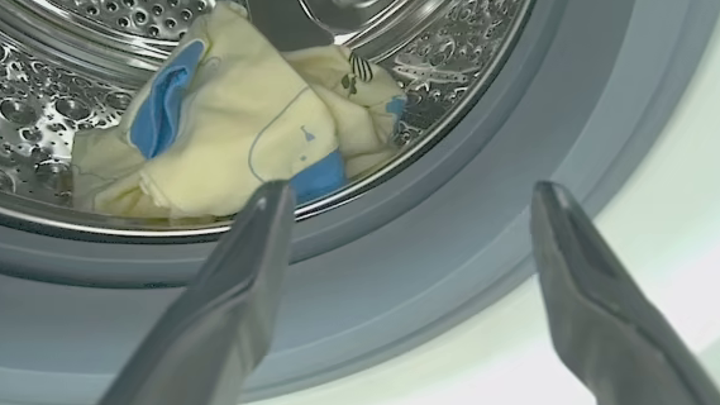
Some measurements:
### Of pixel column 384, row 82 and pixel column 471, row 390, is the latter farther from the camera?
no

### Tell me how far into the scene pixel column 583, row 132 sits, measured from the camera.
about 0.194 m

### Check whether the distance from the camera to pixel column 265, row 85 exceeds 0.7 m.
no

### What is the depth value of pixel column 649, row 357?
about 0.070 m

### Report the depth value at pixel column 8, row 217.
about 0.257 m

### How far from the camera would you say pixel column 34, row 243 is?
about 0.258 m

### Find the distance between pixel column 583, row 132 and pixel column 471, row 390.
about 0.143 m

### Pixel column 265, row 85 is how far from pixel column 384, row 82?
about 0.064 m

